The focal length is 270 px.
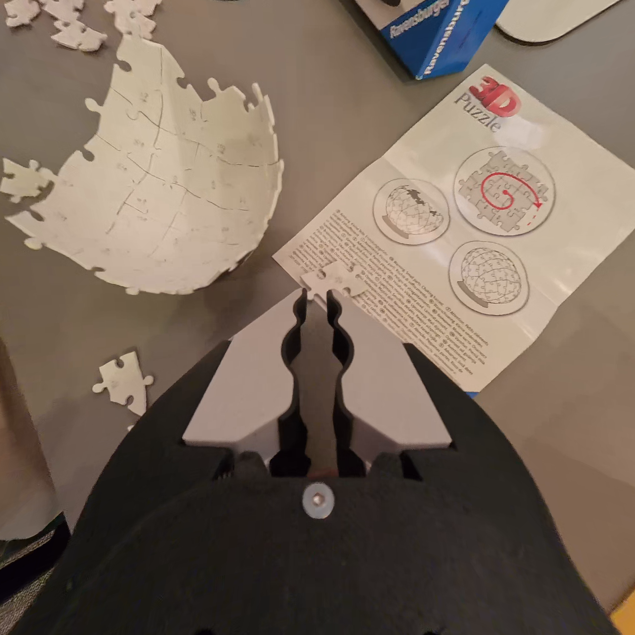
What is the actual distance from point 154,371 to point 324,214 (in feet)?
0.494

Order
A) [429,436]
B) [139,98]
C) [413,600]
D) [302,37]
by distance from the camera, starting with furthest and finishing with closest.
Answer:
[302,37]
[139,98]
[429,436]
[413,600]

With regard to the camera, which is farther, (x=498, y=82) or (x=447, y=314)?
(x=498, y=82)

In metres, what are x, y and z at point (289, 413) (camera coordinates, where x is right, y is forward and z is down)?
(-0.007, 0.071, 0.025)

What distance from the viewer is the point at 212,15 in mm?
213

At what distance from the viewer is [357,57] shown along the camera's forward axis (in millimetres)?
200

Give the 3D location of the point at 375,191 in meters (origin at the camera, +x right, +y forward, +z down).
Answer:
(0.039, 0.182, -0.086)

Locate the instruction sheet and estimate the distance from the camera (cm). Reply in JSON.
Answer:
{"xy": [481, 223], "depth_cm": 17.4}

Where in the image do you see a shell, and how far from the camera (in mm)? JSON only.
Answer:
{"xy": [179, 179], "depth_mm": 162}

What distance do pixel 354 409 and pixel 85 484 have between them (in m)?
0.189

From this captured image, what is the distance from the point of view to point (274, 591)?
4.0 centimetres

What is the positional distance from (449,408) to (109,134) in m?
0.214

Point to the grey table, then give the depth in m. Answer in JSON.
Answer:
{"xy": [343, 103], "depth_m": 0.194}

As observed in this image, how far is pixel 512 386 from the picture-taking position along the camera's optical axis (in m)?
0.157

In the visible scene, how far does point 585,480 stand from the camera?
147 mm

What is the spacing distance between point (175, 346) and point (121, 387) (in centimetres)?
4.0

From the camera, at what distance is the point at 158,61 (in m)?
0.140

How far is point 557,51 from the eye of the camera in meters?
0.191

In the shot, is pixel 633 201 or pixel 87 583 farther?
pixel 633 201

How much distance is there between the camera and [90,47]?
0.211 metres

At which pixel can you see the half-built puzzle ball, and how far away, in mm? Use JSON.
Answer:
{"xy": [165, 192], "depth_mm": 162}
